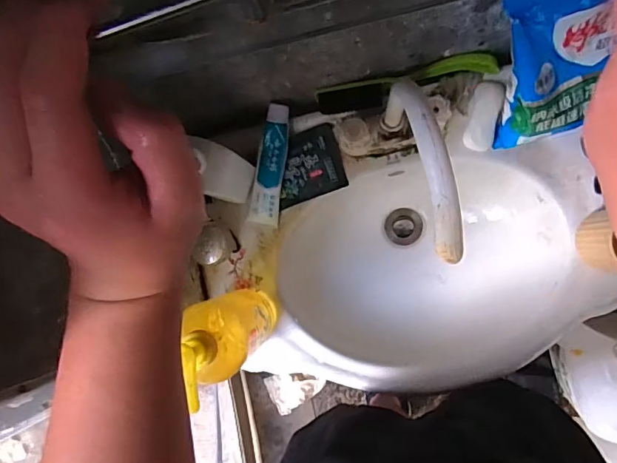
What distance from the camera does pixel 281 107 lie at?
65.6cm

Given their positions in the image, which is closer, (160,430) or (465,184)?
(160,430)

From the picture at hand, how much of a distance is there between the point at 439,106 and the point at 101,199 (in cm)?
48.2

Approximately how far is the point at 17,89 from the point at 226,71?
0.397 meters

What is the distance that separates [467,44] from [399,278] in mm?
355

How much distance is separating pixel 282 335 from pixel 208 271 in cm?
13.7

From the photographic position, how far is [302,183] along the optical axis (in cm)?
67.8

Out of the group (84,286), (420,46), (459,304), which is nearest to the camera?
(84,286)

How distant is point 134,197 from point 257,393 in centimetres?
126.4

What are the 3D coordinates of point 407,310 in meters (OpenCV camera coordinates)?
(0.156, 0.125, 0.777)

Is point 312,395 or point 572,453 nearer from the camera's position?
point 572,453

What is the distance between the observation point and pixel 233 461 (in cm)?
139.0

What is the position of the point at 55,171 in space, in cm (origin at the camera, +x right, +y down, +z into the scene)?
(-9.9, -2.4, 19.2)

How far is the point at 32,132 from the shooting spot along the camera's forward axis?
18.7cm

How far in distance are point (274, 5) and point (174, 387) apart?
0.207 meters

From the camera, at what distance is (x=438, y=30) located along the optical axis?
543mm

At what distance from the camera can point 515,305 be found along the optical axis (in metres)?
0.714

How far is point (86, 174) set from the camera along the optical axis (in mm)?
197

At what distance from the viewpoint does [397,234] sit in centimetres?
78.4

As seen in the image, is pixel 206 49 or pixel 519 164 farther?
pixel 519 164

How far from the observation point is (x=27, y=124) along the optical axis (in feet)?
0.608

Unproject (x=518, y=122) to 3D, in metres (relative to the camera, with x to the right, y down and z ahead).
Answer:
(0.256, -0.133, 0.599)

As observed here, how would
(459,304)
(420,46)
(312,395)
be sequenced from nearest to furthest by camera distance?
(420,46), (459,304), (312,395)
